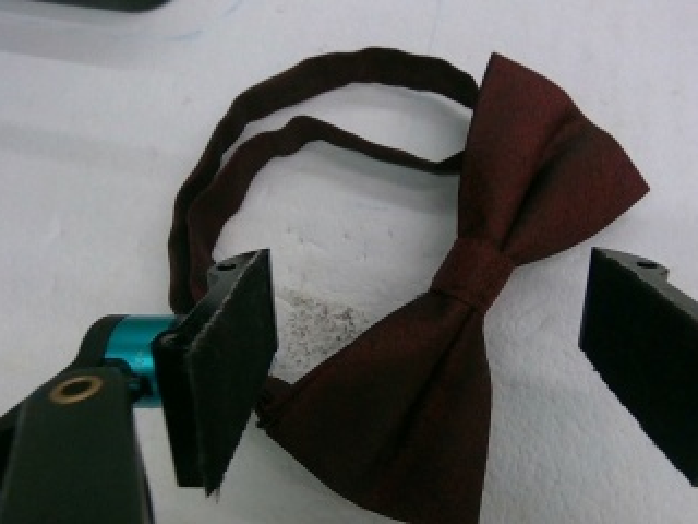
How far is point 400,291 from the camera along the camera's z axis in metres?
0.139

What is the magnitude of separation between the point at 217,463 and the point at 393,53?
125mm

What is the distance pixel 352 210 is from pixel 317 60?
0.049 metres

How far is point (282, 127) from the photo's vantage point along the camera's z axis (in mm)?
149

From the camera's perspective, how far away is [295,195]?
0.501 ft

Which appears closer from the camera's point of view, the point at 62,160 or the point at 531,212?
the point at 531,212

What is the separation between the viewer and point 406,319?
111mm

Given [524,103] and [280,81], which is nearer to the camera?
[524,103]

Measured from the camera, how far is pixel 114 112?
6.75 inches

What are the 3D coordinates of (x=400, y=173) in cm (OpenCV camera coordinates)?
(1.6, -2.8, 15.0)

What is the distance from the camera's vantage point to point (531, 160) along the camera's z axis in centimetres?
12.0

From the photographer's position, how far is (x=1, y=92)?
180 mm

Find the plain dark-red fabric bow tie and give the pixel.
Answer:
[463, 337]

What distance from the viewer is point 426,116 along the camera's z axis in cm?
15.4

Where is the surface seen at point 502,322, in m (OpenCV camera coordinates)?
(0.044, 0.017, 0.132)

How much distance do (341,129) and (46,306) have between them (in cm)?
10.7

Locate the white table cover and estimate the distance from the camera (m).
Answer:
[49, 197], 0.164 m

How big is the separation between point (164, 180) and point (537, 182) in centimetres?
11.7

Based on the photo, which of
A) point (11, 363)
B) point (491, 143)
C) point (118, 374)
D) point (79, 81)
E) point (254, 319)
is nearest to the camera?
point (118, 374)
